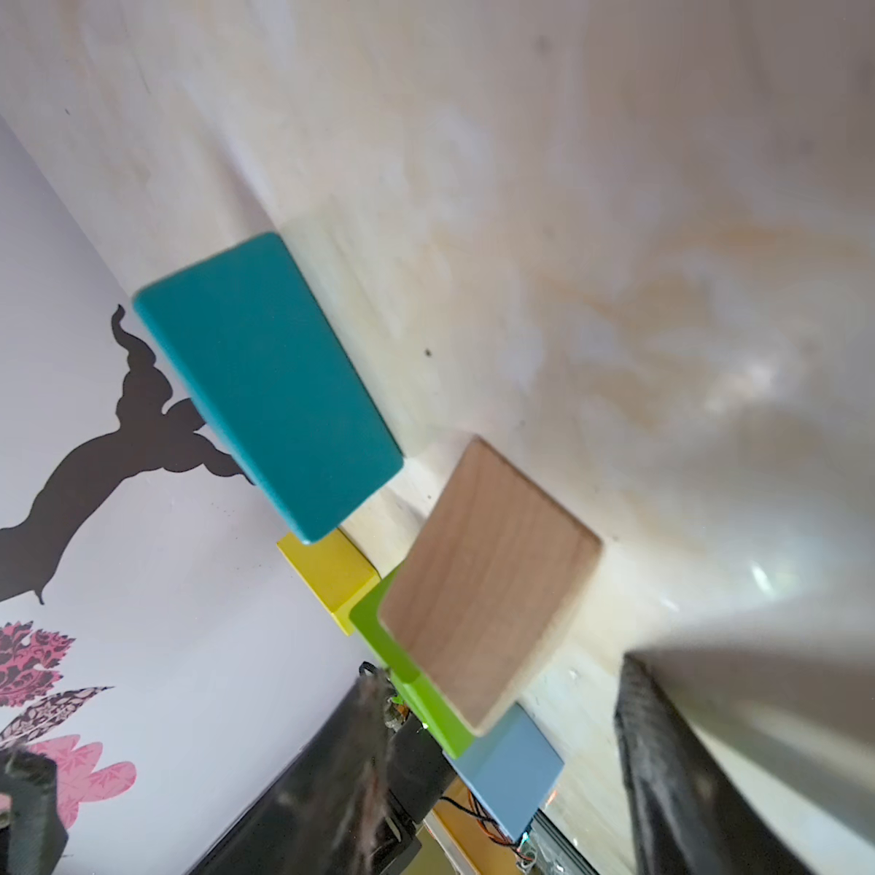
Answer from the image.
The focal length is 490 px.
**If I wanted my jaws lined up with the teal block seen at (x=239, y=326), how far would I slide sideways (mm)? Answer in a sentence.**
To line the gripper up with the teal block seen at (x=239, y=326), it needs to move 53 millimetres to the left.

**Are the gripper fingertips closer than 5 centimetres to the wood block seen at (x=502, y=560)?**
Yes.

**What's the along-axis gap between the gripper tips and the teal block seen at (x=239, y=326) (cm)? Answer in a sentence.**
Only counting the approach direction, the teal block seen at (x=239, y=326) is forward of the fingertip plane by 3.2 centimetres.

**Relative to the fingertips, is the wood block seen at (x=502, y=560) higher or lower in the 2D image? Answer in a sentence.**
The wood block seen at (x=502, y=560) is higher in the 2D image.

